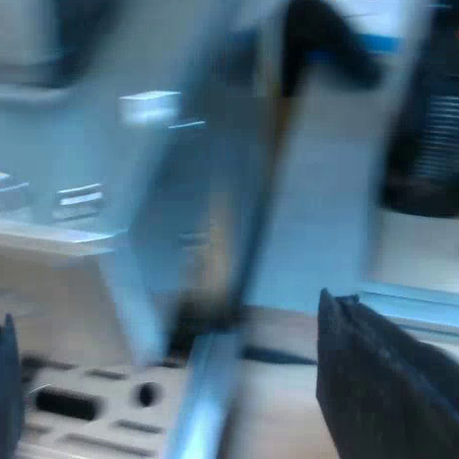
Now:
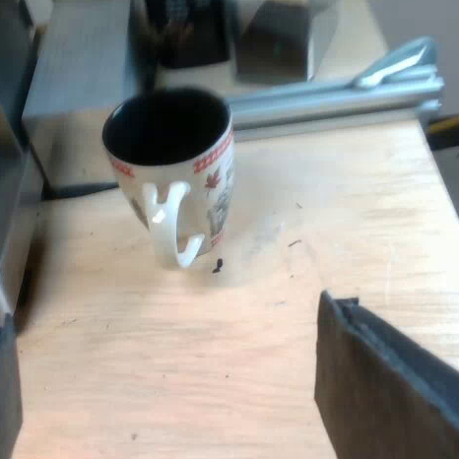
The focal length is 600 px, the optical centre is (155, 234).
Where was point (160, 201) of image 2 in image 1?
out of view
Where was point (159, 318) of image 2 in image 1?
out of view
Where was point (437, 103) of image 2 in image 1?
out of view
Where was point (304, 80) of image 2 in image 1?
out of view
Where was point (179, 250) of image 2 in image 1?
out of view
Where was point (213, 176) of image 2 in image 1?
out of view
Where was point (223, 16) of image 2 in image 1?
out of view
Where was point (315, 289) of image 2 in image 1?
out of view
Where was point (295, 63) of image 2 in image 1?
out of view
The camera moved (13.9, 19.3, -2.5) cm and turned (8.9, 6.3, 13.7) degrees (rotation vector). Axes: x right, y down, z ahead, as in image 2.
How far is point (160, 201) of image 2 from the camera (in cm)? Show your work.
Match in image 1: out of view, so can't triangulate
Depth ≈ 36.4 cm
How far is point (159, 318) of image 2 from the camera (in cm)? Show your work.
Match in image 1: out of view, so can't triangulate
Depth ≈ 39.9 cm
